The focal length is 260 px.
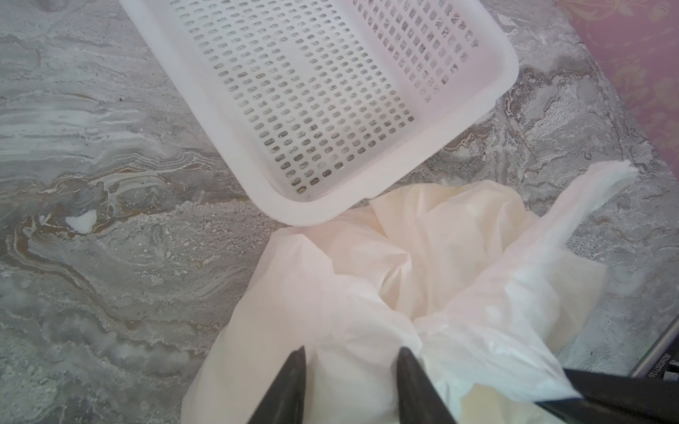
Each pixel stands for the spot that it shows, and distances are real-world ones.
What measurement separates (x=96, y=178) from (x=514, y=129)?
18.66 inches

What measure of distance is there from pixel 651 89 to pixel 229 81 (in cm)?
67.3

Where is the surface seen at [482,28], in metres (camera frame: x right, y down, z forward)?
(0.133, -0.160, 0.241)

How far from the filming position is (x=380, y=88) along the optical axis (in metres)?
0.318

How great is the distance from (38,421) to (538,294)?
0.322 m

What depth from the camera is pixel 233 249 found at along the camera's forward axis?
0.248m

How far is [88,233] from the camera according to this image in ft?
0.755

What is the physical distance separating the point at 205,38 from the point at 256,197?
23.2cm

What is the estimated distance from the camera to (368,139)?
297 mm

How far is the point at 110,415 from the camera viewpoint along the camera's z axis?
0.204 meters

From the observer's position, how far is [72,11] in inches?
10.88

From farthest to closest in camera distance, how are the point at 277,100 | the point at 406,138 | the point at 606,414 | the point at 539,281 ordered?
the point at 406,138, the point at 277,100, the point at 539,281, the point at 606,414

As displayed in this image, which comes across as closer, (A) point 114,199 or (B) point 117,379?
(B) point 117,379

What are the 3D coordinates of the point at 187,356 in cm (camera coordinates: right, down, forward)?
(-12.3, 10.9, 22.1)

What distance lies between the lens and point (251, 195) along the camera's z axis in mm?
158

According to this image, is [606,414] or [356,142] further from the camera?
[356,142]

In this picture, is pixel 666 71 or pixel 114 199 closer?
pixel 114 199

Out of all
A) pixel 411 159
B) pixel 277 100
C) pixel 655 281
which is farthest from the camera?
pixel 655 281

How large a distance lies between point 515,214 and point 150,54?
1.170 ft

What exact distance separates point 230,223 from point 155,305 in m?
0.084

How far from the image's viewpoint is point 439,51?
10.93 inches

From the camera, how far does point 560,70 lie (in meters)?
0.405

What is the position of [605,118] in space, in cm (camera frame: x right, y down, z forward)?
(42.1, -13.9, 39.9)
